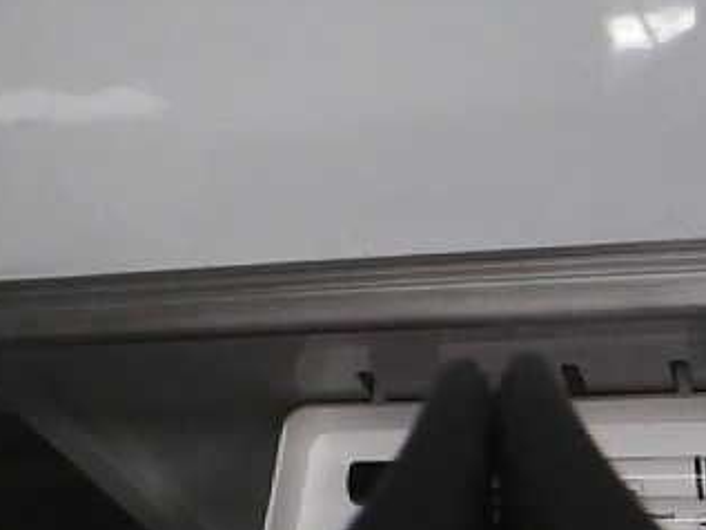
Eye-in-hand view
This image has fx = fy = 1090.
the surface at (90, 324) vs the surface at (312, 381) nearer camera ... The surface at (90, 324).
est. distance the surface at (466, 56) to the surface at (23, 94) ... 13.0 cm.
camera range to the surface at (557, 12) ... 26.5 cm.
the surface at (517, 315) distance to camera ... 28.7 cm.
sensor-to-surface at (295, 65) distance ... 29.2 cm.
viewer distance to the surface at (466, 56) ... 27.5 cm.
